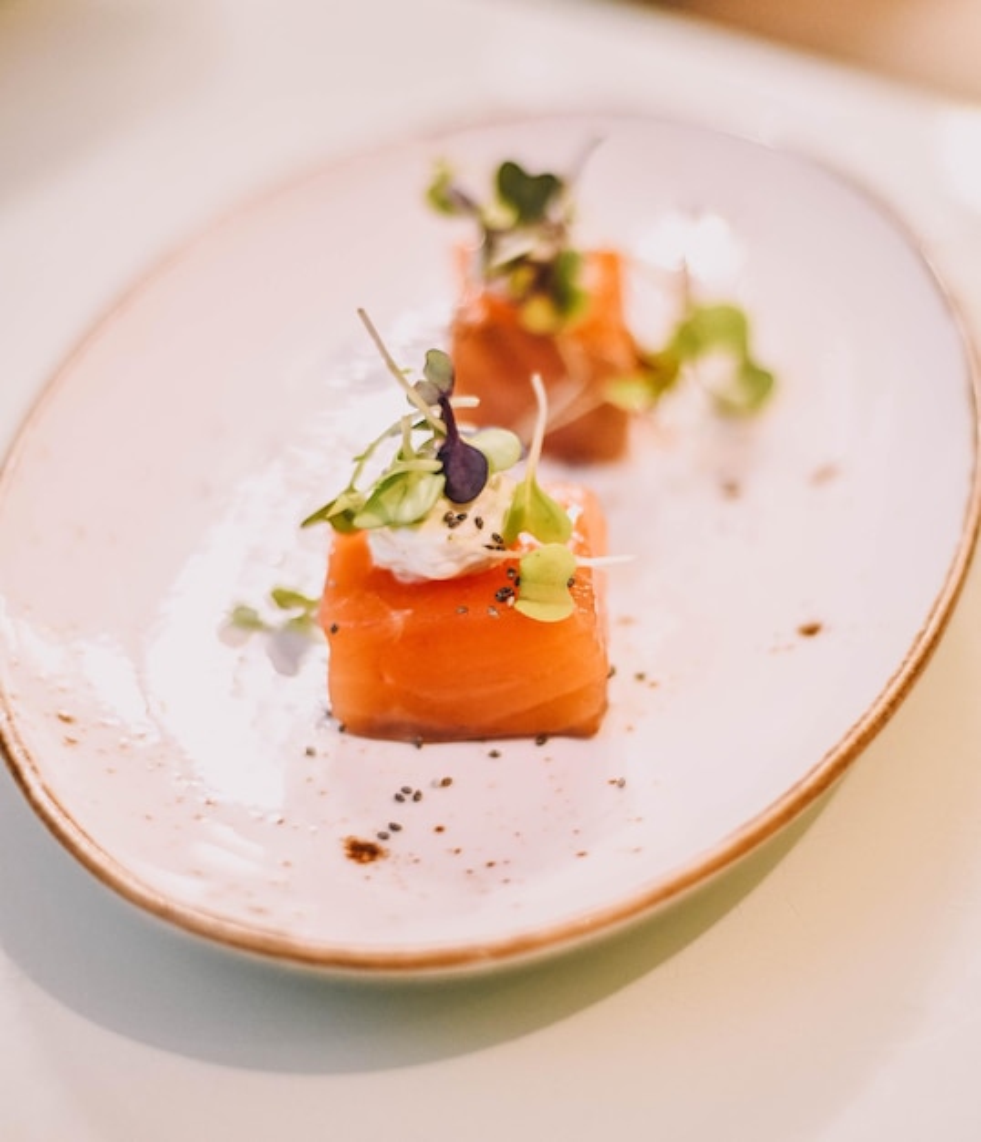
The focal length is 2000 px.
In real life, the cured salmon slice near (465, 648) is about 3.9 centimetres long.
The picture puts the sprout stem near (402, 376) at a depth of 29.0 centimetres.
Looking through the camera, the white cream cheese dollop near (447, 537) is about 28.2 centimetres away.
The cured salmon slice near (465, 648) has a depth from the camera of 28.6 centimetres.
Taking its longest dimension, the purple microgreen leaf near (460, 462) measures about 1.5 centimetres.
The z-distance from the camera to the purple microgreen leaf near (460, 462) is 28.4 centimetres.
